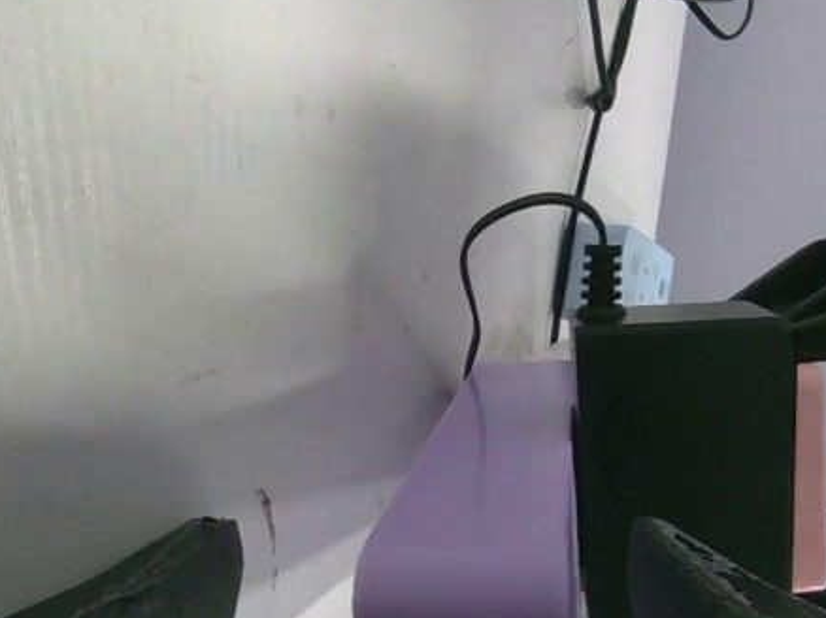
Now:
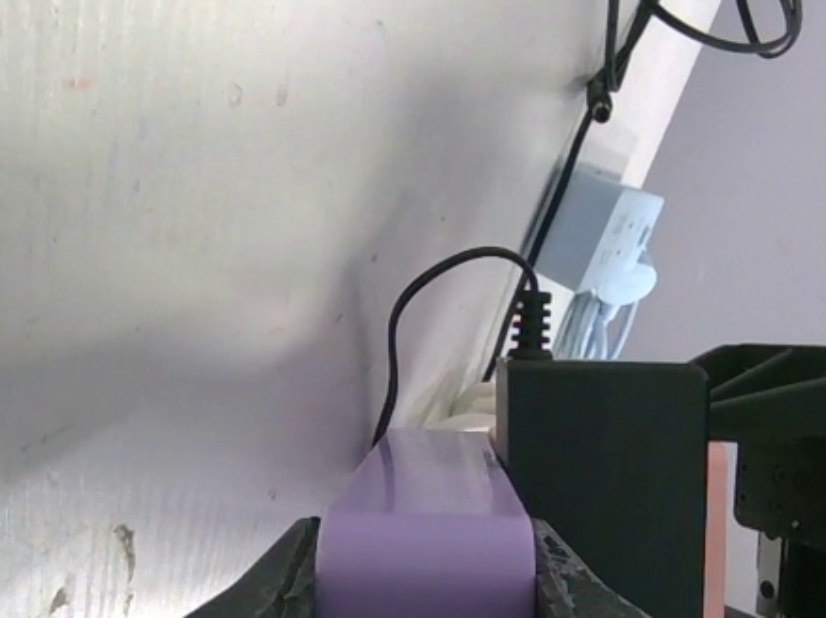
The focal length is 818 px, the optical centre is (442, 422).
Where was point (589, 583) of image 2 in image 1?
on the gripper
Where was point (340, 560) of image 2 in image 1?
moved
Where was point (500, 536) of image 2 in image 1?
moved
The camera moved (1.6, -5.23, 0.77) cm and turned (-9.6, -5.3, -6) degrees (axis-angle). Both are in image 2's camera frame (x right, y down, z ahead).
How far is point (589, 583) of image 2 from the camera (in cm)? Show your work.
Match in image 1: it moves with the camera, so can't triangulate
Estimated depth ≈ 10.6 cm
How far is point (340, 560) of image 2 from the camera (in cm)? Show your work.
Match in image 1: it moved, so can't triangulate
Estimated depth ≈ 11.3 cm
